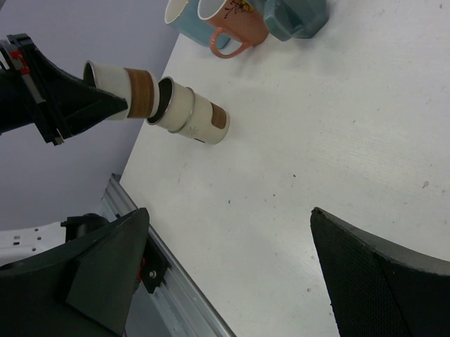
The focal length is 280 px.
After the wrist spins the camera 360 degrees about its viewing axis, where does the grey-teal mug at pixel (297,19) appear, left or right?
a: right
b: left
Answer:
a
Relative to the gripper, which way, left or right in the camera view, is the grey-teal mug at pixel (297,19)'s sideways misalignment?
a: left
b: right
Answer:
b
